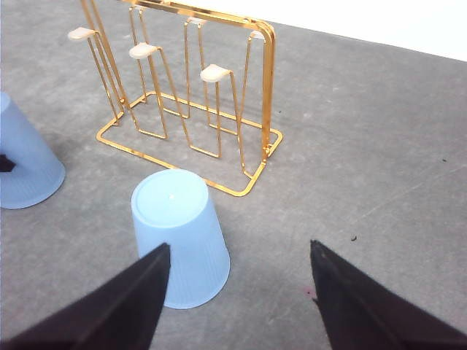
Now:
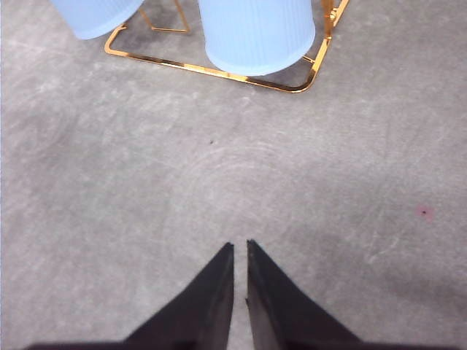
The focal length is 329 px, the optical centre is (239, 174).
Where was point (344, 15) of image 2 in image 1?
[277, 150]
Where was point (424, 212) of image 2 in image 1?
[308, 292]
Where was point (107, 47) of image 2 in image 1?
[99, 136]
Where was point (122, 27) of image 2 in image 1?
[114, 123]
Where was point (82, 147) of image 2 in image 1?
[62, 210]
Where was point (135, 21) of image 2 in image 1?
[125, 121]
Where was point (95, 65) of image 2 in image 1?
[86, 147]
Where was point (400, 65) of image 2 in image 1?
[307, 191]
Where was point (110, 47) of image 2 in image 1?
[101, 136]
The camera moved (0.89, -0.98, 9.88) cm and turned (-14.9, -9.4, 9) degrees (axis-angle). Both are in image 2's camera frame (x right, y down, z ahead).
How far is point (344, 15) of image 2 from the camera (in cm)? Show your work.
Same point in image 1: (277, 150)
Lens distortion: small
Corrected for the turn = (277, 150) rotated by (14.9, 9.4, -9) degrees = (325, 47)
Shift in y = 47 - 15 = 32 px
Pixels from centre = 47 - 174 = -127 px
Depth = (focal length * move down - pixels from centre * move ahead) / shift = (329 * (-0.98) - (-127) * 9.88) / 32 = (-322.42 - (-1254.76)) / 32 = 932.34 / 32 = 29.1 cm
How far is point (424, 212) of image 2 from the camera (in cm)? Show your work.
Same point in image 1: (308, 292)
Lens distortion: small
Corrected for the turn = (308, 292) rotated by (14.9, 9.4, -9) degrees = (373, 189)
Shift in x = 373 - 424 = -51 px
Pixels from centre = 373 - 239 = 134 px
Depth = (focal length * move right - pixels from centre * move ahead) / shift = (329 * 0.89 - 134 * 9.88) / (-51) = (292.81 - 1323.92) / (-51) = -1031.11 / (-51) = 20.2 cm
